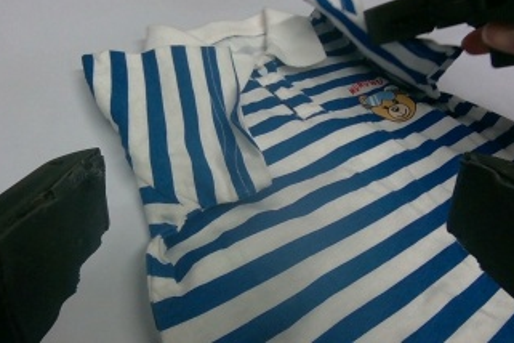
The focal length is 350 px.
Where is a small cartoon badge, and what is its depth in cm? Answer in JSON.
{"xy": [389, 103], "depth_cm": 24.3}
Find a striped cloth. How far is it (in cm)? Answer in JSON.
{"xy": [295, 170], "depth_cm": 18.5}
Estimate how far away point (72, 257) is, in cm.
7.4
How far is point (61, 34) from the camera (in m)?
0.24
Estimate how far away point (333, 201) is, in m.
0.17
